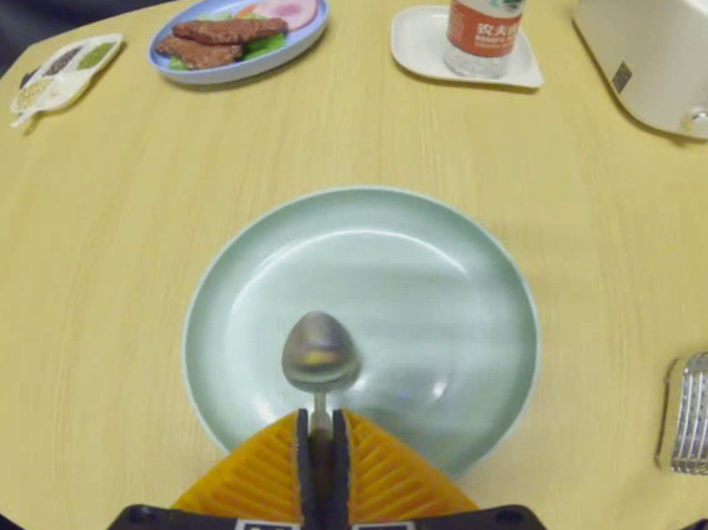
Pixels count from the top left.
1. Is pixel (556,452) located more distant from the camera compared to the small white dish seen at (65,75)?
no
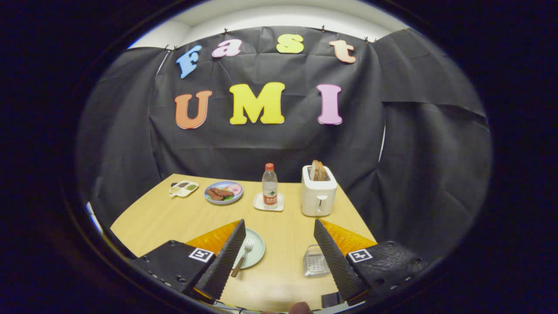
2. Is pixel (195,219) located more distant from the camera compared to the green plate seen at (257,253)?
yes
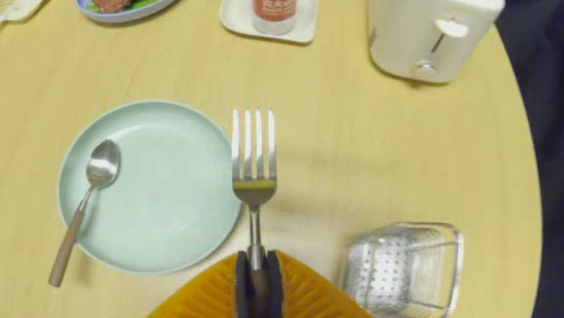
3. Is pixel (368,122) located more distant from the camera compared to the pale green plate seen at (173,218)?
yes
